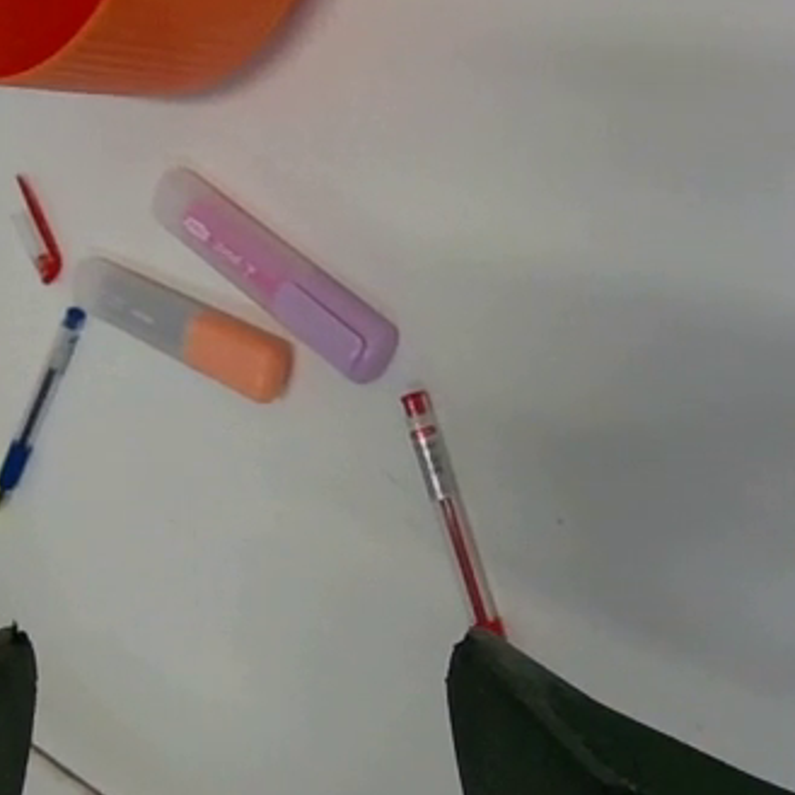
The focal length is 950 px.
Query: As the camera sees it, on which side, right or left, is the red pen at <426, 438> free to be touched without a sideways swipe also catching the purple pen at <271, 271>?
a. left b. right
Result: b.
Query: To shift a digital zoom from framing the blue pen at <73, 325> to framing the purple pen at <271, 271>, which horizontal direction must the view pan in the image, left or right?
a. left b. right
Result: b.
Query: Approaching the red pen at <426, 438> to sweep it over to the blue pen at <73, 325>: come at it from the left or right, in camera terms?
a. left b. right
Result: b.
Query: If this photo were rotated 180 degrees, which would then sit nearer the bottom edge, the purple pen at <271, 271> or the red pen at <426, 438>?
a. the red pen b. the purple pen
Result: b.
